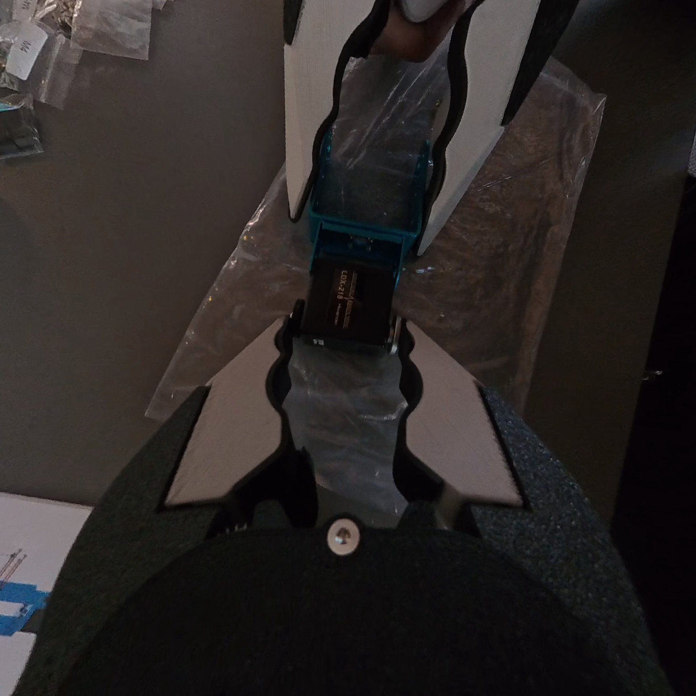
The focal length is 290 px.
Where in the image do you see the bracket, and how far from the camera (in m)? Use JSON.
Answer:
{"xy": [359, 233], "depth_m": 0.145}

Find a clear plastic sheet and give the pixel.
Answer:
(508, 271)

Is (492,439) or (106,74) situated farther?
(106,74)

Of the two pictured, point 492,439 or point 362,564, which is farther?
point 492,439

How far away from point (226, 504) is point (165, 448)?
0.02 m

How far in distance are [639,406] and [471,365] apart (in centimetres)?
11.0

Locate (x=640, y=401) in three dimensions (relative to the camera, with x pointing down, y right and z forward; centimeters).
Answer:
(3.2, 17.4, 17.4)

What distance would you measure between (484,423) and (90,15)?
0.30 m

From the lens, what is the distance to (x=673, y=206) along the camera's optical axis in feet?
0.63

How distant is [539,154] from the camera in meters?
0.19

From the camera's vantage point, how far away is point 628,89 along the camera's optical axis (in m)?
0.21

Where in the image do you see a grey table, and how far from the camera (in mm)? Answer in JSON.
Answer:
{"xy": [132, 226], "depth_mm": 158}

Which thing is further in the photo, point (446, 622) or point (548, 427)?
point (548, 427)

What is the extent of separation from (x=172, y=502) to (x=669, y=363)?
0.842 feet

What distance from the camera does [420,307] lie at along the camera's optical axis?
0.16 m

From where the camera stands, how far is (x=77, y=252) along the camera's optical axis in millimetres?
153

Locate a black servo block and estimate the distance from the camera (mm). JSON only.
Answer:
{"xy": [348, 303], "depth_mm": 140}

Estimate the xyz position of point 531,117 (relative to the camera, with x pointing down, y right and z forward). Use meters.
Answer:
(-0.154, 0.123, 0.195)

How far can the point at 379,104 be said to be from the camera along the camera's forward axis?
0.613 feet

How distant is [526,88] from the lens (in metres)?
0.12

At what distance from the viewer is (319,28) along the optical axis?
109 mm
